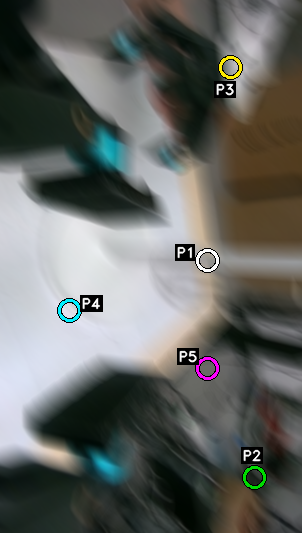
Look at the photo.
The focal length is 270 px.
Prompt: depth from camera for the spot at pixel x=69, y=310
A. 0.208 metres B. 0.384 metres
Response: B

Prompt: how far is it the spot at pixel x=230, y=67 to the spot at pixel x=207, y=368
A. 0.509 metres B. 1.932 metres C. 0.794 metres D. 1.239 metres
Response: B

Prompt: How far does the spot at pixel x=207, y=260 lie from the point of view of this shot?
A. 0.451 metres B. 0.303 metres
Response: B

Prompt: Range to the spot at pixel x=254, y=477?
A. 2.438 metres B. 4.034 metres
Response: A

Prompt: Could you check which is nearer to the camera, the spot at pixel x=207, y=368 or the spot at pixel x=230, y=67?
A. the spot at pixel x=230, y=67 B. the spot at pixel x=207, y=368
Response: A

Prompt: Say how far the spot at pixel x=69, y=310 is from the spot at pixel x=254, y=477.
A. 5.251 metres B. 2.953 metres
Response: B

